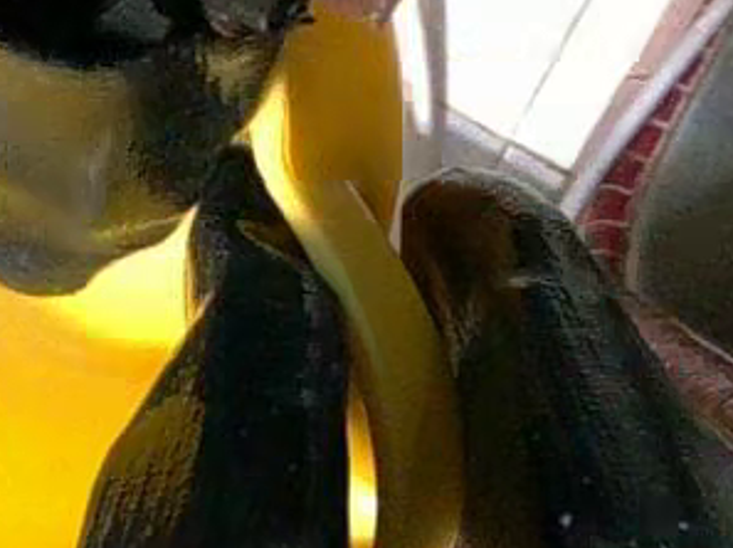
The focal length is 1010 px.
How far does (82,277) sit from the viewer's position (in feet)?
0.39

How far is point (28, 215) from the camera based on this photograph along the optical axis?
0.10 metres

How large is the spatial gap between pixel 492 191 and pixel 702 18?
0.41 m

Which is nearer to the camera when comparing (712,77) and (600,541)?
(600,541)

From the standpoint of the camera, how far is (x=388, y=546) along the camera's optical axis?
7.9 cm

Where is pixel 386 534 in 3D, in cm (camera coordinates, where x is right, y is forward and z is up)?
(0.1, 7.8, -2.0)

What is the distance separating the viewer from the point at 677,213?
458 mm

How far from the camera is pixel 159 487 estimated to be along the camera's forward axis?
0.06 metres

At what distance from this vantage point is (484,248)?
0.08m

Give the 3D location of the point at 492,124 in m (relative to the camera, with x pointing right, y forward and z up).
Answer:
(0.077, 0.607, 0.092)

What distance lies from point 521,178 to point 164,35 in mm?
540

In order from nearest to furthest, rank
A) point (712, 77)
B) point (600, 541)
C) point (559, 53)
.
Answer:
1. point (600, 541)
2. point (712, 77)
3. point (559, 53)

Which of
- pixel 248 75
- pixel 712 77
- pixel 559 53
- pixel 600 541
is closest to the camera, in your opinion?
pixel 600 541

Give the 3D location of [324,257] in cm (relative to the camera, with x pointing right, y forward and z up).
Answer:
(-0.3, 7.8, 0.1)

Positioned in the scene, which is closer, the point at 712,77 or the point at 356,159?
the point at 356,159

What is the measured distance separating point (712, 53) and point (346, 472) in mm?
434

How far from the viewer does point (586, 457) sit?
0.207ft

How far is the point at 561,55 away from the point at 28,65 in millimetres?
553

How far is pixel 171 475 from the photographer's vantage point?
6.2 centimetres

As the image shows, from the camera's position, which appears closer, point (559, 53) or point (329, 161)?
point (329, 161)

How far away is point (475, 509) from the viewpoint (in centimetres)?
7.3
